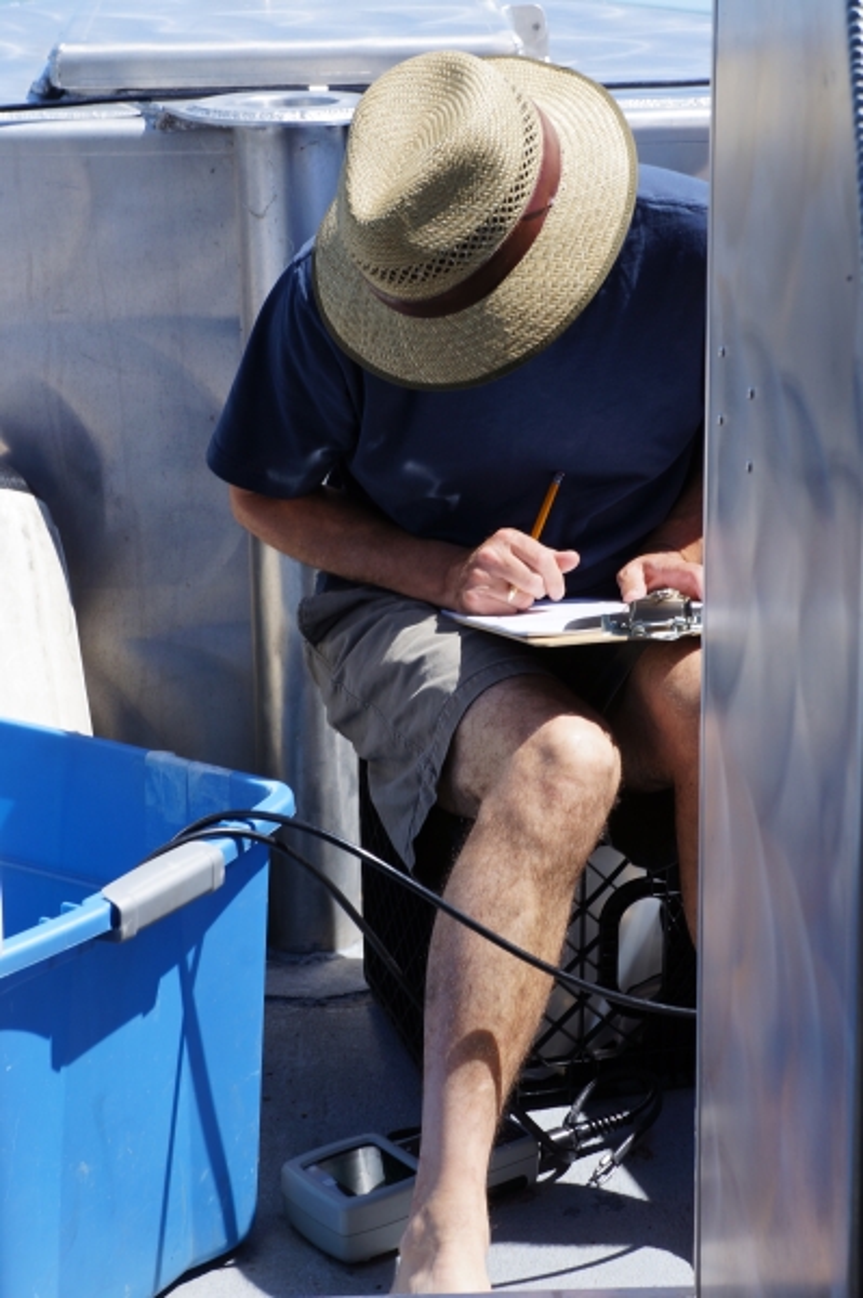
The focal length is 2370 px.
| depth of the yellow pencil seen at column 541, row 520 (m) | 2.66 |
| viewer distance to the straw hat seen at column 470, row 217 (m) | 2.39 |
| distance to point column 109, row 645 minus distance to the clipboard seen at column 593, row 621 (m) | 0.65 |
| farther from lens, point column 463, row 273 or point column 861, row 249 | point column 463, row 273 |
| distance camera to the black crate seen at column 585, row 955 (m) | 2.68 |
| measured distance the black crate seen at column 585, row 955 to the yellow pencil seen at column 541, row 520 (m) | 0.49 |
